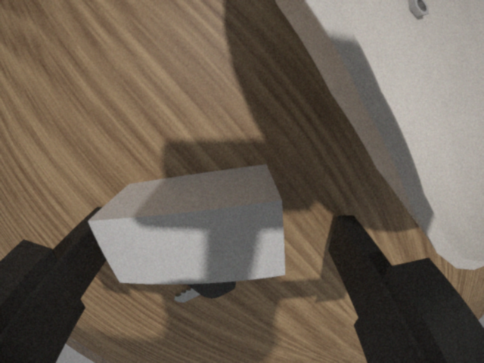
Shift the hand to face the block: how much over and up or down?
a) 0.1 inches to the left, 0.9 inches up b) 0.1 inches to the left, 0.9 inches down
a)
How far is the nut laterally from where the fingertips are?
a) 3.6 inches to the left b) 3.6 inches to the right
b)
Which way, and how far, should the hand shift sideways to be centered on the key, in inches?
0.4 inches to the left
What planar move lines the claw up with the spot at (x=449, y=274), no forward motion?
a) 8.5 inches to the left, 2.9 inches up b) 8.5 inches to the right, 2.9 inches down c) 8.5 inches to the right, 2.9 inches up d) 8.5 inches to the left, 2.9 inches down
b)
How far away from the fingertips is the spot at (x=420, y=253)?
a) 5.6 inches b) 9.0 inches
a)
